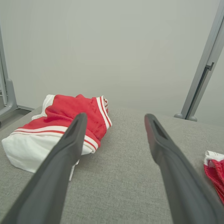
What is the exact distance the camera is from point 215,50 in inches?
23.00

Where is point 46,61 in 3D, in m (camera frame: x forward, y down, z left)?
(0.792, -0.259, 0.338)

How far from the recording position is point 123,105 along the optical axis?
0.79m

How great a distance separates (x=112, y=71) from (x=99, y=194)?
0.60m

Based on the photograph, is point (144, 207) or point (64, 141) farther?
point (144, 207)

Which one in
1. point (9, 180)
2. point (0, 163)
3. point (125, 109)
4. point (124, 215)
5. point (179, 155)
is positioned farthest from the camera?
point (125, 109)

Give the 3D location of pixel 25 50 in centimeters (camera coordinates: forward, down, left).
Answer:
(79.4, -31.8, 44.8)

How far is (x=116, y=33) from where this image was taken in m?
0.65

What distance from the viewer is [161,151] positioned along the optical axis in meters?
0.08

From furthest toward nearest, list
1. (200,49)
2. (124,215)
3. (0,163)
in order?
(200,49), (0,163), (124,215)

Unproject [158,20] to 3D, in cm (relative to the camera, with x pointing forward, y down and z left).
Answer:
(58.6, -36.5, -18.5)

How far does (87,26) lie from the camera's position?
0.66 m

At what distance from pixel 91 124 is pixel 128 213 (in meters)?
0.14

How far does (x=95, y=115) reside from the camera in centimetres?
27.0

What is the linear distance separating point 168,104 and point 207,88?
0.614 ft

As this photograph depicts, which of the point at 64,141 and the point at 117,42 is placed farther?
the point at 117,42

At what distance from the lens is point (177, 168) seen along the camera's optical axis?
66mm

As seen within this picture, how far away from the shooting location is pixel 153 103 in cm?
75.2

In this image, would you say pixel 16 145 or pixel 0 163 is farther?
pixel 0 163

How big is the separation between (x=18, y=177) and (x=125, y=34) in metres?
0.62

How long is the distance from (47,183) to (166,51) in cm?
68.6

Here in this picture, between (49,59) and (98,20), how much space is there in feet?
1.04

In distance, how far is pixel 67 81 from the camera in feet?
2.67
